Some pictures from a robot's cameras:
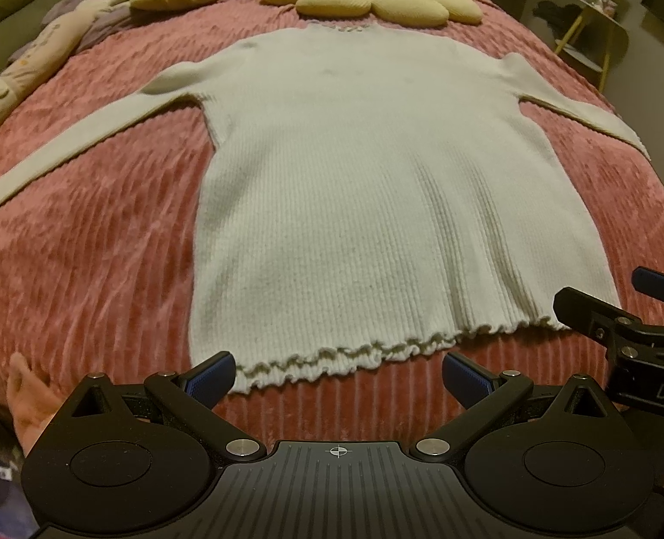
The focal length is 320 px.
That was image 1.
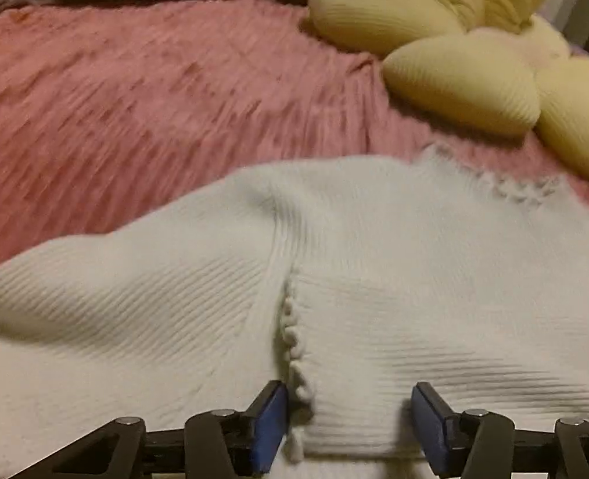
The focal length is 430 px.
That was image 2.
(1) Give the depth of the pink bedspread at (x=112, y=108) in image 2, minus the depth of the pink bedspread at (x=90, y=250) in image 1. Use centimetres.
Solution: 5.6 cm
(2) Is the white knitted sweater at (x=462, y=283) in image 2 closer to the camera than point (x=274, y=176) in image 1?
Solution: Yes
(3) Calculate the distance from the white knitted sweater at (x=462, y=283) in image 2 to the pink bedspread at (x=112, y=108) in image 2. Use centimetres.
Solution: 26.5 cm
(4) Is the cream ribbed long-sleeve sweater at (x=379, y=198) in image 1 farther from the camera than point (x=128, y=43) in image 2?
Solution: No
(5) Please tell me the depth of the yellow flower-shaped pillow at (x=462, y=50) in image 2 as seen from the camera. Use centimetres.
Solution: 34.3 cm
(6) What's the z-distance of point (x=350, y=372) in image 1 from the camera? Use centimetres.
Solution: 20.3 cm
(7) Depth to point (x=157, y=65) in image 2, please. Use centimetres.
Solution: 35.3 cm
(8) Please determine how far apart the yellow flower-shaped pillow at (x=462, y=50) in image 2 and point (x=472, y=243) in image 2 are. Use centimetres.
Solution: 21.1 cm
